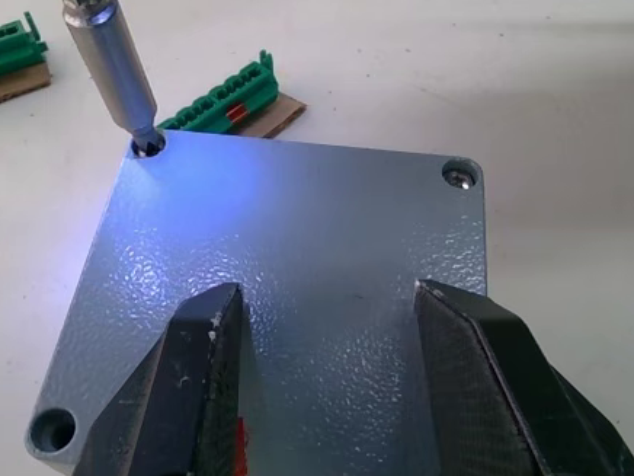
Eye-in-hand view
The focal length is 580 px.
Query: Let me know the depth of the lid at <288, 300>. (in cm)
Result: The camera is 10 centimetres from the lid at <288, 300>.
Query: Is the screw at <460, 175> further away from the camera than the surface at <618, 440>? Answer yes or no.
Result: yes
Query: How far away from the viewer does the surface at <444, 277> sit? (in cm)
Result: That's 11 centimetres.
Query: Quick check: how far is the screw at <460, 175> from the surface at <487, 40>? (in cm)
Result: Estimated: 11 centimetres.
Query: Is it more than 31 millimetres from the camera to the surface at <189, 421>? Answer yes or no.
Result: yes
